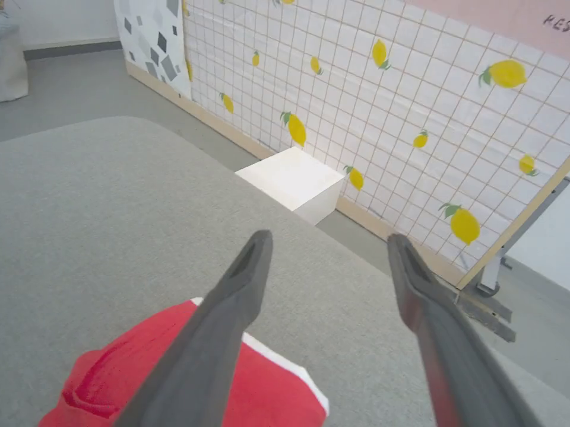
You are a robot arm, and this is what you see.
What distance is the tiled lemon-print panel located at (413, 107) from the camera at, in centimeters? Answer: 67.4 centimeters.
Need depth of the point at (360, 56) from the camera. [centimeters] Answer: 70.8 centimeters.
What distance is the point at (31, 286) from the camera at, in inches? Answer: 11.8 inches.
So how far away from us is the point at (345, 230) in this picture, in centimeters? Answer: 94.4 centimeters.
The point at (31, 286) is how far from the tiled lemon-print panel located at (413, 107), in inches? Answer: 29.3 inches.
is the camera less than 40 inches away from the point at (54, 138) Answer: Yes.
